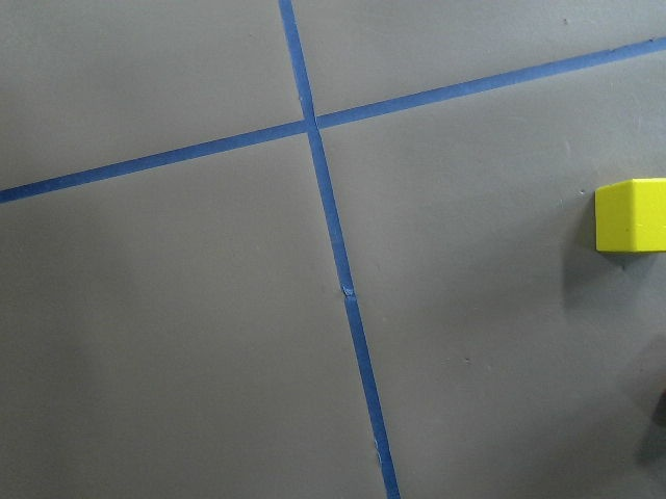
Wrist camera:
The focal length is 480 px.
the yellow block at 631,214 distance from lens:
318 mm.
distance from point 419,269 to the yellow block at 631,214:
145 mm.
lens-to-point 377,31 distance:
369 mm.
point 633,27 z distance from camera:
362 mm.
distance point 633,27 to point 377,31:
192 mm.
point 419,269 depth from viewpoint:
368 mm.
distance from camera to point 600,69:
363 mm.
